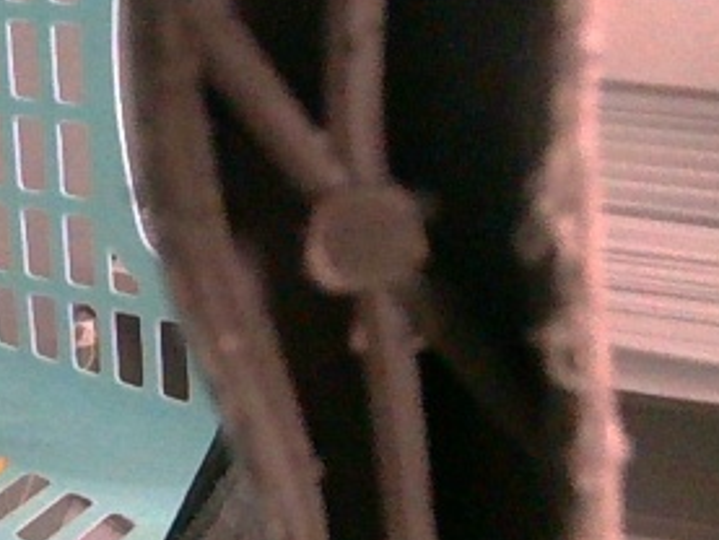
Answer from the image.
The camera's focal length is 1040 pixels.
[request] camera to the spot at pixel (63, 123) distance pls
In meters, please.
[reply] 0.286 m or so.
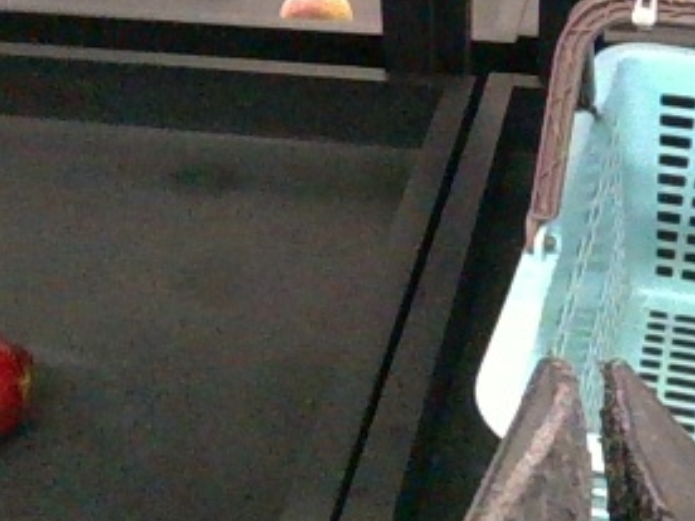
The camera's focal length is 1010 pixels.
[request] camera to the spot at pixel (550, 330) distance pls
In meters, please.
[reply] 0.467 m or so.
